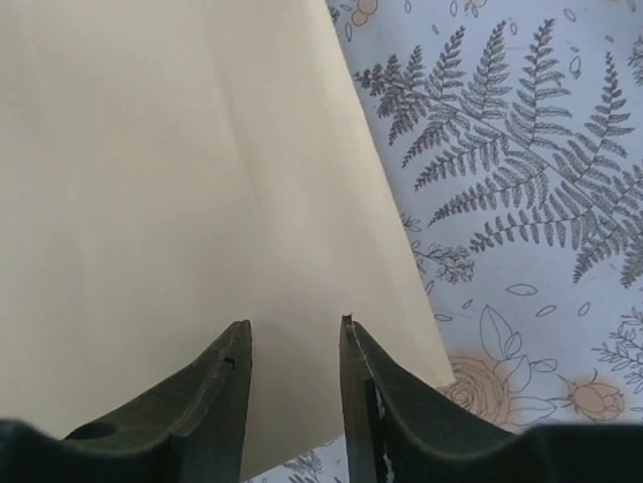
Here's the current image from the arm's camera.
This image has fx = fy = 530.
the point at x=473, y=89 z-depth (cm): 24.9
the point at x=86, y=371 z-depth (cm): 19.9
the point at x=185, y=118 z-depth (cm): 22.7
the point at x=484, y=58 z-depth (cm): 24.8
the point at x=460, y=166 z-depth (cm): 25.0
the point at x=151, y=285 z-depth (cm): 21.1
